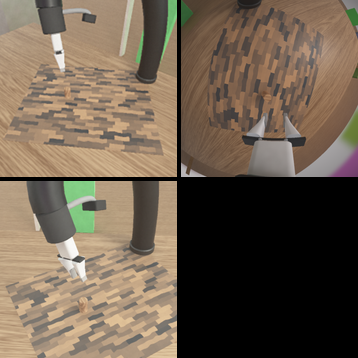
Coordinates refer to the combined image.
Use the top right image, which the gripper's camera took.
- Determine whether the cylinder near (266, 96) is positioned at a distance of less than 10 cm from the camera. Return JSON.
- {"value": false}
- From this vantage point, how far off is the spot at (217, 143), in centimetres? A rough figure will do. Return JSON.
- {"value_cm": 28}
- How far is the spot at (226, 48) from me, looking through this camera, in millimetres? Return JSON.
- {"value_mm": 218}
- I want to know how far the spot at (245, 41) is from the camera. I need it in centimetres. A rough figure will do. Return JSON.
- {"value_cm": 23}
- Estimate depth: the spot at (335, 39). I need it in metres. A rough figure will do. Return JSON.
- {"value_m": 0.31}
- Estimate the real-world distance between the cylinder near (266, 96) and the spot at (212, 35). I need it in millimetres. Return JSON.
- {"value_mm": 271}
